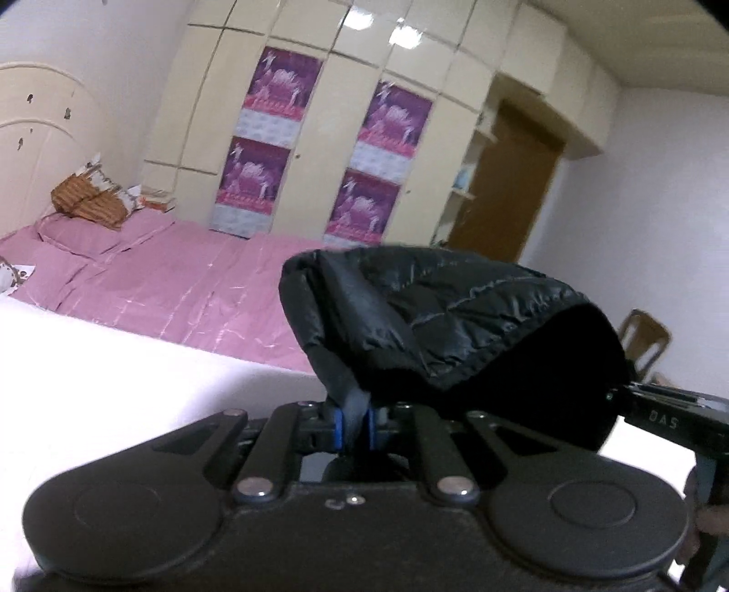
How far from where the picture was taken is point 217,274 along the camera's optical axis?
1128 mm

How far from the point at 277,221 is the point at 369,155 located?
72.0 centimetres

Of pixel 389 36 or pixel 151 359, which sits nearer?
pixel 151 359

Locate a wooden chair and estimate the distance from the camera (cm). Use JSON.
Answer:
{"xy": [644, 342], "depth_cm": 167.5}

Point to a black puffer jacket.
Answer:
(437, 313)

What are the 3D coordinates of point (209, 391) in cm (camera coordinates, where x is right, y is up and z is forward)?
(-14.0, -8.0, 29.7)

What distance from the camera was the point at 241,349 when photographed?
749 mm

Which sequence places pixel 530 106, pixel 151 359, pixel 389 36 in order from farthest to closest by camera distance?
pixel 530 106 > pixel 389 36 > pixel 151 359

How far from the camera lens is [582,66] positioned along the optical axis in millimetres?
1783

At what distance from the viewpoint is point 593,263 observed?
7.604ft

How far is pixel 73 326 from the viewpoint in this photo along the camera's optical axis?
27.5 cm

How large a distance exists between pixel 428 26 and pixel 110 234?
215.3 centimetres

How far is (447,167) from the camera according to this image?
6.941 ft

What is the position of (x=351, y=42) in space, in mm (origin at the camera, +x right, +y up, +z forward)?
(-31, 1616, 1608)

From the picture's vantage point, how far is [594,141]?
84.20 inches

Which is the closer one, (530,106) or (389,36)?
(389,36)

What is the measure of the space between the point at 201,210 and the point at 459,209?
6.688 ft

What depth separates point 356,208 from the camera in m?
2.15

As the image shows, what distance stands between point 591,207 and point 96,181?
11.387 ft
